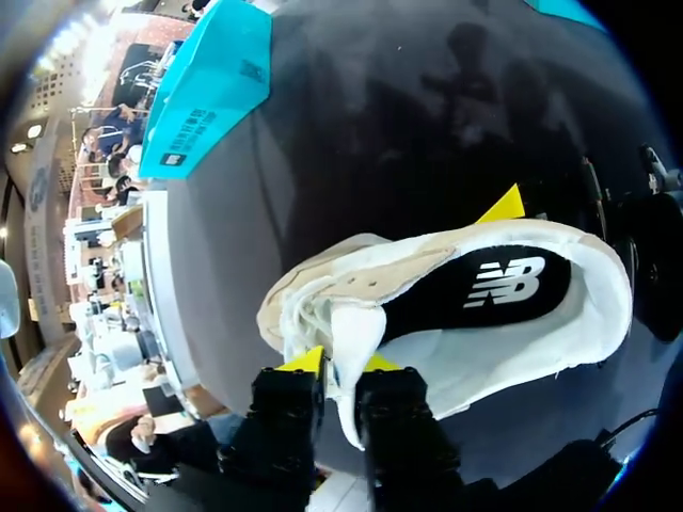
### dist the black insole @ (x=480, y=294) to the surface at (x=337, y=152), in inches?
Estimated: 7.3 in.

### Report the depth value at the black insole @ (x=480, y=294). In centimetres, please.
Somewhere near 12.7 cm.

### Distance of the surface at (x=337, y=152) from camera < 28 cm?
Yes

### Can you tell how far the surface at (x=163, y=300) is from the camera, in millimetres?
Looks like 872 mm.

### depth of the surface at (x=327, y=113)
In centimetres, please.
I'd estimate 21.4 cm.

